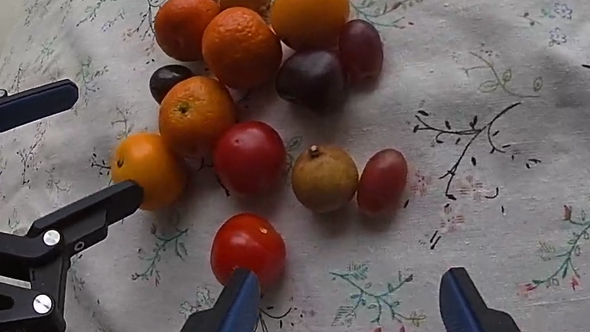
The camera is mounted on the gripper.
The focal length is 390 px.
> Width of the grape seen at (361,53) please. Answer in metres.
0.019
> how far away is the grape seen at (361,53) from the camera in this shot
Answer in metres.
0.158
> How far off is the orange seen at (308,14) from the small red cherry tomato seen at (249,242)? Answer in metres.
0.098
